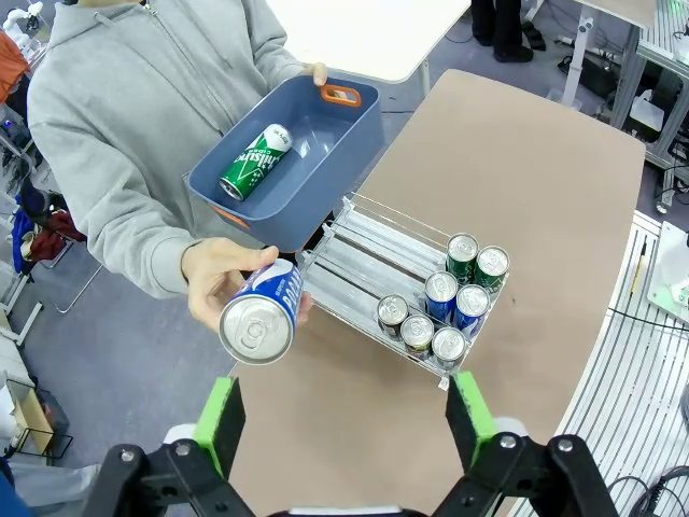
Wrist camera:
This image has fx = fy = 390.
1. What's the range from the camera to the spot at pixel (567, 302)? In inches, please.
26.0 inches.
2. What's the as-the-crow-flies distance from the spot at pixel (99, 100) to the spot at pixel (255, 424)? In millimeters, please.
632 millimeters
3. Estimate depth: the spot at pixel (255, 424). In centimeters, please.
It's about 69.1 centimeters away.
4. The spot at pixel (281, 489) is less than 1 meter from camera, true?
yes
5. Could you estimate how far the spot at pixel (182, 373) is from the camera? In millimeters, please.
1712 millimeters from the camera.
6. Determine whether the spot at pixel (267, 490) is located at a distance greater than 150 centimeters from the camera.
no
